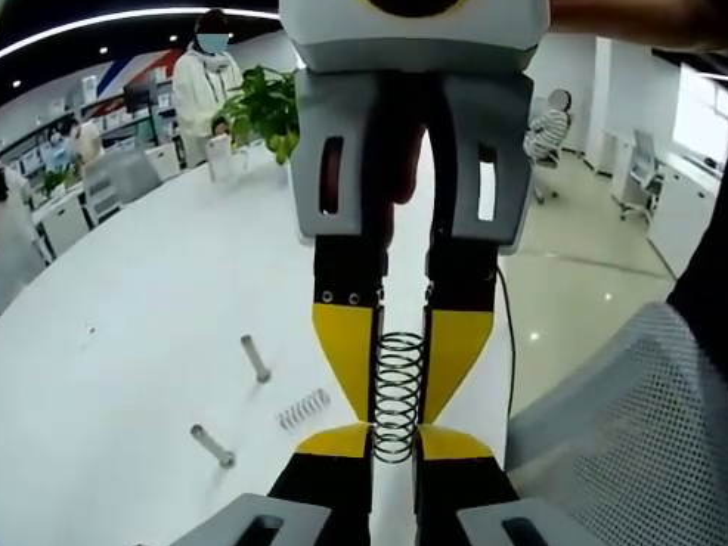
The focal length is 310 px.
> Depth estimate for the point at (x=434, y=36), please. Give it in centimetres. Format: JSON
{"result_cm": 6.8}
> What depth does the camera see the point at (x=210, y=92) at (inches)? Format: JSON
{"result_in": 47.8}
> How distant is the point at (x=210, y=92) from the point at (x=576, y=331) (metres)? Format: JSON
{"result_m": 2.203}
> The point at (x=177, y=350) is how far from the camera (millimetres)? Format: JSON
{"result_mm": 332}
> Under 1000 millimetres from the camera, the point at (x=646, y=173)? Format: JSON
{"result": false}
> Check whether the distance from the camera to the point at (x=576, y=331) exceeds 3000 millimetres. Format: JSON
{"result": false}
